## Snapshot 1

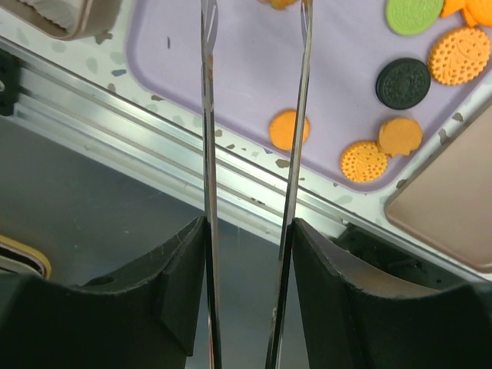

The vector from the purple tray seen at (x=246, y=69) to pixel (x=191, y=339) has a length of 24.9 cm.
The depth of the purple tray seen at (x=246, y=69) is 29.1 cm.
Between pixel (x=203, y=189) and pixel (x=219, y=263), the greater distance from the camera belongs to pixel (x=219, y=263).
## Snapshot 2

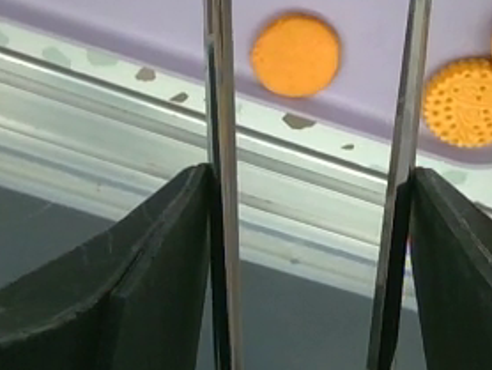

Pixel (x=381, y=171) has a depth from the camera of 36.9 cm.
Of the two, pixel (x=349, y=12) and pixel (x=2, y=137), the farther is pixel (x=2, y=137).
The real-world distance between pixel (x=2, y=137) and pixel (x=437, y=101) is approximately 23.0 cm.
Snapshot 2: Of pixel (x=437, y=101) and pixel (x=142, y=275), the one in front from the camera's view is pixel (x=142, y=275).
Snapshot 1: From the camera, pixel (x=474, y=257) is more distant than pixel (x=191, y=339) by 27.8 cm.
